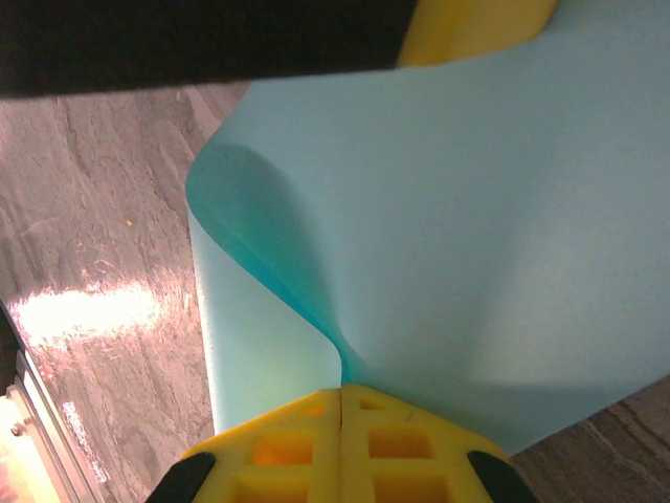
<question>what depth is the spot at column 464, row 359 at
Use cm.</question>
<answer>Somewhere near 7.9cm.</answer>
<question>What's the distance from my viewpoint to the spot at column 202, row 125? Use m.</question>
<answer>It's 0.118m away.</answer>
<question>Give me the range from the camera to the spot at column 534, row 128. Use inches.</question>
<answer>Approximately 2.6in.</answer>
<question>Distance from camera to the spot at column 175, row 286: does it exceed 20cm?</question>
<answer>nope</answer>
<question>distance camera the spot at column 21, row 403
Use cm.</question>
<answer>Somewhere near 30.5cm.</answer>
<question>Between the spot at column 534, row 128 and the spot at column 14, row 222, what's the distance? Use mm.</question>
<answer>I get 285mm.</answer>
